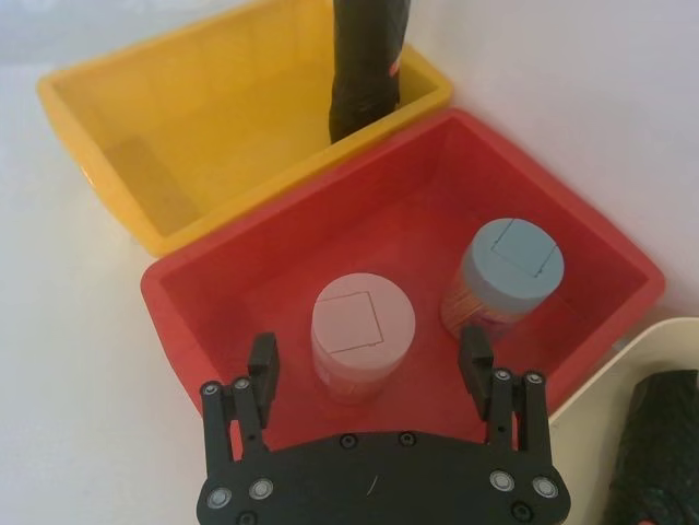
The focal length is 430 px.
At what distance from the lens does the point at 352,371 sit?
0.198m

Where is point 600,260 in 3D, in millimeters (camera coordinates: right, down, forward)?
(152, -1, 261)

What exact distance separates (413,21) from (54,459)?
37.8 cm

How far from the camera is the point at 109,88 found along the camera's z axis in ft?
1.036

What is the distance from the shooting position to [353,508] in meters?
0.096

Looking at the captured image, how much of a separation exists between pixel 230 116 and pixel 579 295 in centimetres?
31.3

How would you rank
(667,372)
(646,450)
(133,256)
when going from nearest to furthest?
(646,450) < (667,372) < (133,256)

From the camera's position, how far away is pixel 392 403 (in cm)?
26.5

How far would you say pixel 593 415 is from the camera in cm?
26.4

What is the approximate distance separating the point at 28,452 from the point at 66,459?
0.076 feet

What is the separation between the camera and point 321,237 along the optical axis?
0.988 ft

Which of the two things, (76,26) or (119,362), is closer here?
(119,362)

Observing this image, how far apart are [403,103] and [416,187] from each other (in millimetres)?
65

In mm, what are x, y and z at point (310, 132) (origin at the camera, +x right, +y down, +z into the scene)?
(-35, -112, 373)

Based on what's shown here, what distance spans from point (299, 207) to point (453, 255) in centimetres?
12.4

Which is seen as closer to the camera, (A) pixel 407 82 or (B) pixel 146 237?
(B) pixel 146 237

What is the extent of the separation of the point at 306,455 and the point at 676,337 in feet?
0.732

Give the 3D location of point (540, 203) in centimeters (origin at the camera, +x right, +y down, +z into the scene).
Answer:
(12.2, -3.7, 27.6)

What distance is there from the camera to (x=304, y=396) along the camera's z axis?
265 mm

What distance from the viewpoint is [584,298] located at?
11.14 inches

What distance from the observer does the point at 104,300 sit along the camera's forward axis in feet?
0.951

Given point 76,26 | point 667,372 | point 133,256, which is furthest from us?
point 76,26

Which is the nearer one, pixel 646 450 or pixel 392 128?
pixel 646 450
